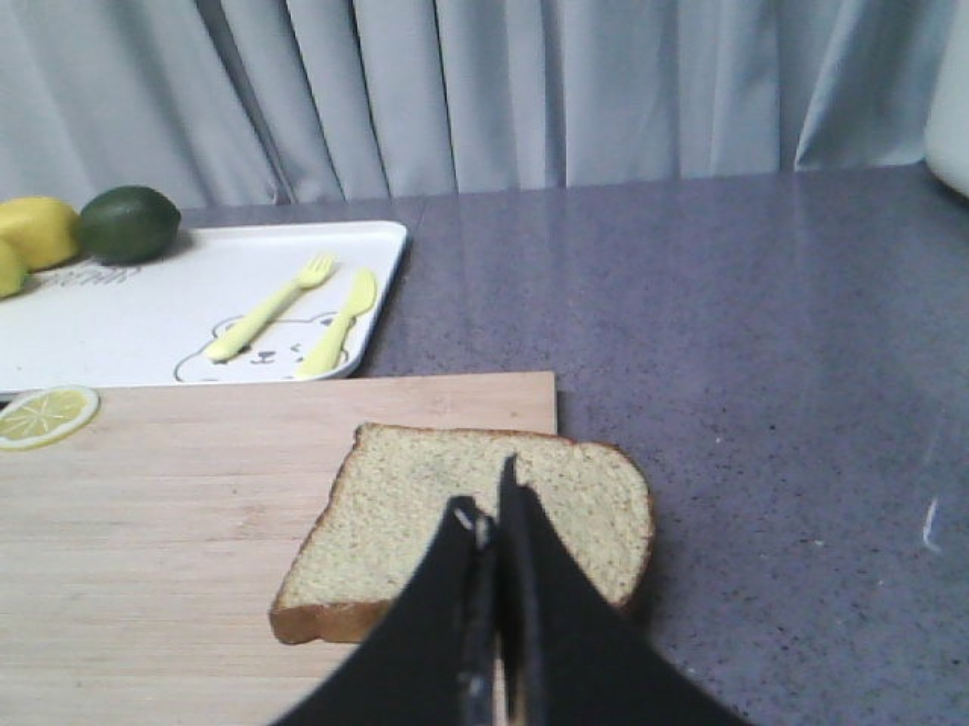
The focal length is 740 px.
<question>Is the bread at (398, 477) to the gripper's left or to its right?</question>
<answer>Should be left.</answer>
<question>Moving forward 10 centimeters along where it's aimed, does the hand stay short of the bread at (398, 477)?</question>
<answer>yes</answer>
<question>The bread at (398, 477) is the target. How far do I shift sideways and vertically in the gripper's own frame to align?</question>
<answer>Go 4.1 centimeters to the left and 10.5 centimeters down.</answer>
